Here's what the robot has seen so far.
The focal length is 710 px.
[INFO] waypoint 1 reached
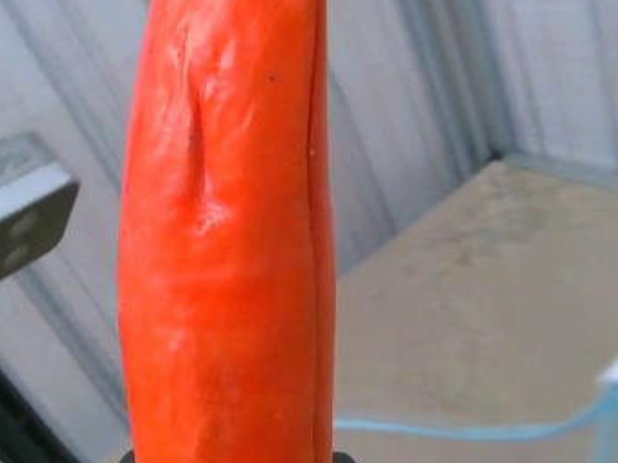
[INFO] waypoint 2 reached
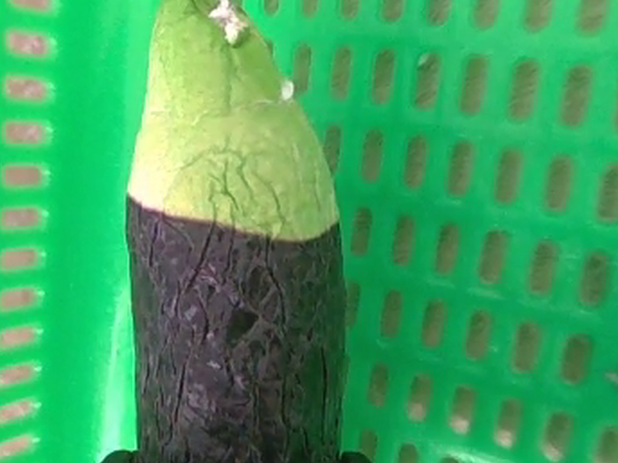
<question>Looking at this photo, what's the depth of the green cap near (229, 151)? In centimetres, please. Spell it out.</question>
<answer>eight centimetres</answer>
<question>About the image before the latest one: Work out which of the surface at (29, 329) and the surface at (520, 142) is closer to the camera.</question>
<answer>the surface at (29, 329)</answer>
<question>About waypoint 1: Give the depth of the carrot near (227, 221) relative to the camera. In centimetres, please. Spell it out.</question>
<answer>seven centimetres</answer>
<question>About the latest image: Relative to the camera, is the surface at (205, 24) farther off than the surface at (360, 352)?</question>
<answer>no</answer>
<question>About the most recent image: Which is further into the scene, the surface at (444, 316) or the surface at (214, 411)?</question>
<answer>the surface at (444, 316)</answer>
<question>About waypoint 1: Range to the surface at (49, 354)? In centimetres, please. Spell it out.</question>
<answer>sixty-two centimetres</answer>
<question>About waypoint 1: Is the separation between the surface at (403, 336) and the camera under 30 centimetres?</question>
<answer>no</answer>
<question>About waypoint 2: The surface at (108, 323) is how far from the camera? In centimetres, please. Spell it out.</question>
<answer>thirteen centimetres</answer>
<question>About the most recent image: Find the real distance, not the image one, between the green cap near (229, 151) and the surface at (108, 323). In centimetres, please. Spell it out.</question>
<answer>seven centimetres</answer>
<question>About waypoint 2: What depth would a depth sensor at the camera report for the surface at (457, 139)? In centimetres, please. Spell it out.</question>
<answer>ten centimetres</answer>
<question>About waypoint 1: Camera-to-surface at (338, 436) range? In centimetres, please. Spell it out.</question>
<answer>fifty-four centimetres</answer>
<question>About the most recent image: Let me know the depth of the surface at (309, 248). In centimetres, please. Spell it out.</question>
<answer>eight centimetres</answer>
